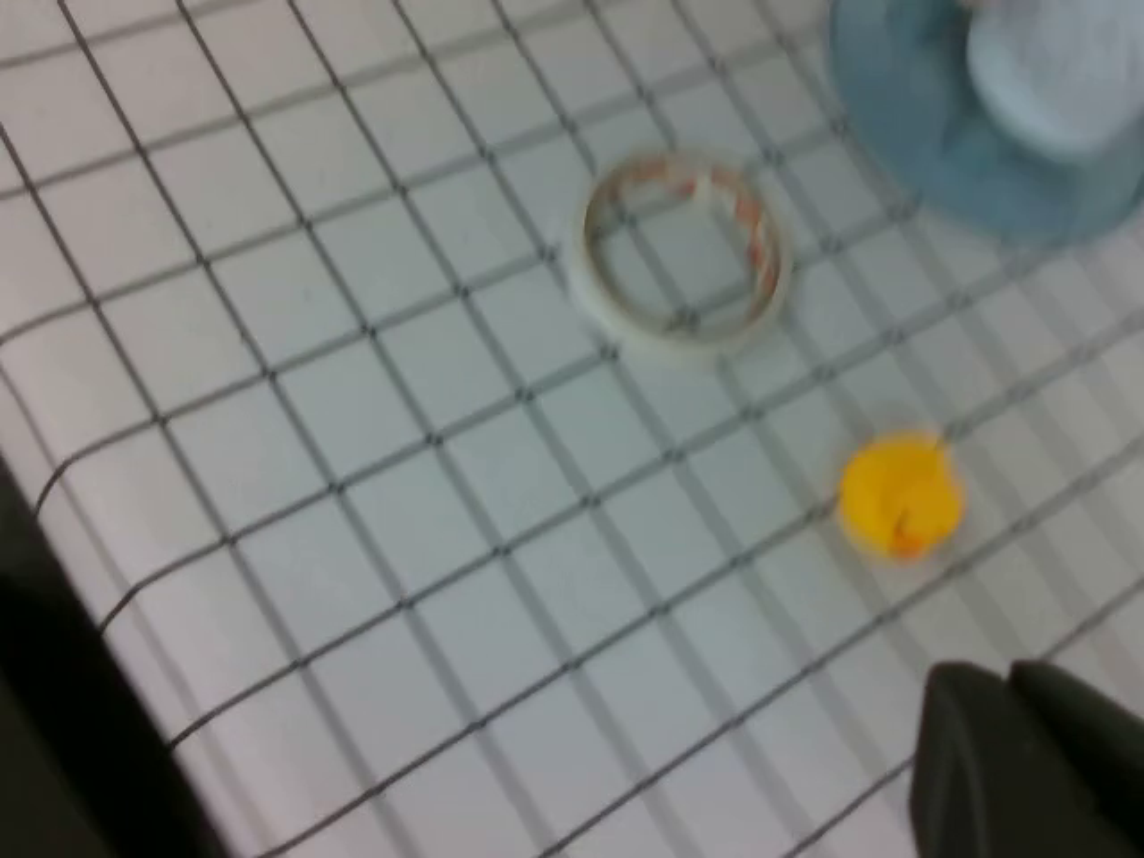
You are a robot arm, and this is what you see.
How wide does the yellow duck measure, in centimeters?
4.3

How far away does the yellow duck sit from the point where this was shot, in centimeters?
39.6

